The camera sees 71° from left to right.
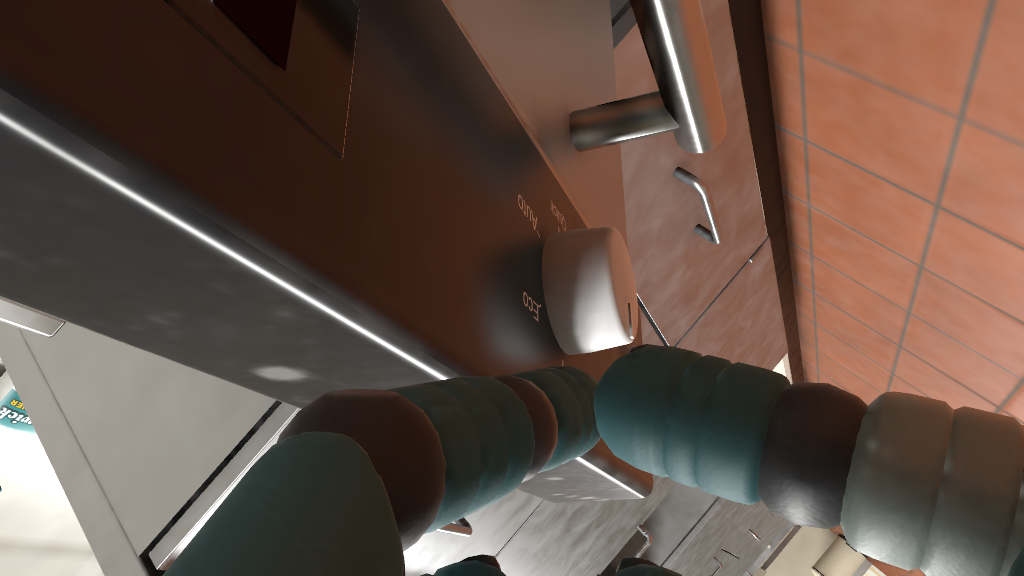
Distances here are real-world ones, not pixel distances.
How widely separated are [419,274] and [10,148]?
0.077 m

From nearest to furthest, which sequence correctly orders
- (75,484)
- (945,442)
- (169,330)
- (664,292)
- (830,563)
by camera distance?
(945,442), (169,330), (75,484), (664,292), (830,563)

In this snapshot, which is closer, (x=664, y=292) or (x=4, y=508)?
(x=664, y=292)

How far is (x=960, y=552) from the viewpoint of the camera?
6.8 cm

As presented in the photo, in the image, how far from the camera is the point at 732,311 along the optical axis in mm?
1198

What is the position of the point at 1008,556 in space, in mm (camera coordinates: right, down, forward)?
(45, 24, 66)

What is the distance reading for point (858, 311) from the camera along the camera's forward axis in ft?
4.774

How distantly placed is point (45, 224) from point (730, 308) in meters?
1.168

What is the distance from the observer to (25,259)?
103 millimetres

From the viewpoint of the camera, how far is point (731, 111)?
80.6 cm

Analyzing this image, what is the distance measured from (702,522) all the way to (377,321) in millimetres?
2187

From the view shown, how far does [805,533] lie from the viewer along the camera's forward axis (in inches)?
243.18

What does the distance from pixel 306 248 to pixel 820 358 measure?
2.032 metres

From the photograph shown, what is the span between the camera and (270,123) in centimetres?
10.8

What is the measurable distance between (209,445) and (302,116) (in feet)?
1.833

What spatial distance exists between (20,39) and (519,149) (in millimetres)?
157

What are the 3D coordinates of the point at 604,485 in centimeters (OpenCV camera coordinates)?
(3.8, 8.1, 29.5)

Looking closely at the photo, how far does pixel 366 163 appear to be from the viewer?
5.22 inches

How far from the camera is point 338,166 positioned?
0.406 feet

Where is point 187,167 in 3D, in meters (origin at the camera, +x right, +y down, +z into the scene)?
(-0.041, -0.015, 0.091)

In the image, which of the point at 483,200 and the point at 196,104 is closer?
the point at 196,104

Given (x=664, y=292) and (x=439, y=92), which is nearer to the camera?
(x=439, y=92)

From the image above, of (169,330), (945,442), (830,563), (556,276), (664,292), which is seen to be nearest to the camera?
(945,442)
